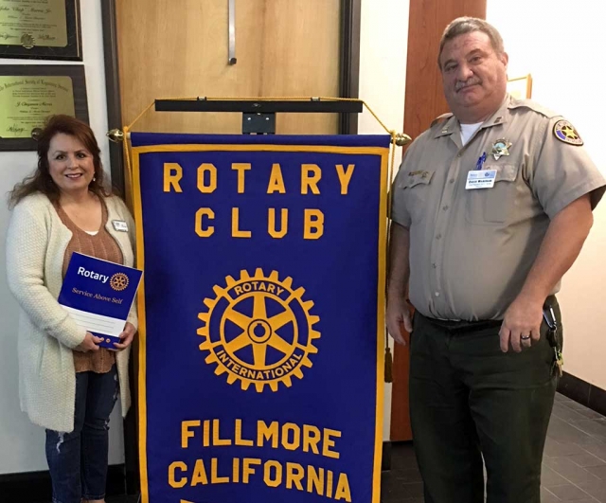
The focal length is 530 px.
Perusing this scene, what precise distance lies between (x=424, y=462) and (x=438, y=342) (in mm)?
418

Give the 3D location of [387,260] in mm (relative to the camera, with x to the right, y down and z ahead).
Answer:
(279, 28, 1761)

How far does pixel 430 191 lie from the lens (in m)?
1.54

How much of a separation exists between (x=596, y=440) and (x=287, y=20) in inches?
98.4

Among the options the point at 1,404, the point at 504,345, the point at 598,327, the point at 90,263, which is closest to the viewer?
the point at 504,345

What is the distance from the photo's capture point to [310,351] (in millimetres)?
1751

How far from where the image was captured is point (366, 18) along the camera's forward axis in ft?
6.84

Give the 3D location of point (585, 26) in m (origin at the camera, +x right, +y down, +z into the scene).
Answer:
(1.63, -1.29, 3.08)

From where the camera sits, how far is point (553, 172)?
133 cm

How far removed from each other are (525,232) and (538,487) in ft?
2.31

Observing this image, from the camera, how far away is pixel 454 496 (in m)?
1.65

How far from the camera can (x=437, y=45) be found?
2217 mm

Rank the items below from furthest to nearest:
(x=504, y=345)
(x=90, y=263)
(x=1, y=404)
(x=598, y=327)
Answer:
(x=598, y=327), (x=1, y=404), (x=90, y=263), (x=504, y=345)

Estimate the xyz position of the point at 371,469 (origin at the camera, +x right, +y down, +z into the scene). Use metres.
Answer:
(0.22, 0.71, 1.75)

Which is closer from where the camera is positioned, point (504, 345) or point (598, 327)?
point (504, 345)

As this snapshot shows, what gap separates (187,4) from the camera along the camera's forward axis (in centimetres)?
204

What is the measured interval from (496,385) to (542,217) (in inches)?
18.1

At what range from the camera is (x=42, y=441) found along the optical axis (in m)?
2.12

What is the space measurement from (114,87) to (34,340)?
0.93 m

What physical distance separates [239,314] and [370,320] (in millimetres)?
431

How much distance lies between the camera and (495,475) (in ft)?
4.86

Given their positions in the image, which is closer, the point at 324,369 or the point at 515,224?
the point at 515,224
